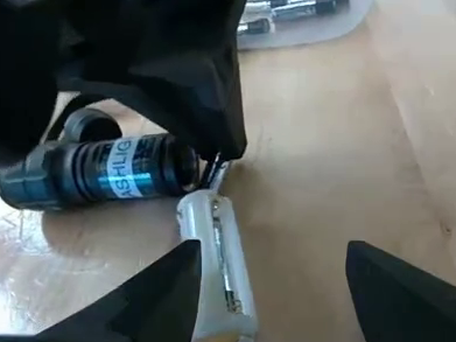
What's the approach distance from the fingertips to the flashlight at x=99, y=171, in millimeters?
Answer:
Around 47 mm to go.
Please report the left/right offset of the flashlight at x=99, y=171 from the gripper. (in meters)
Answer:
0.065 m to the left, more or less.
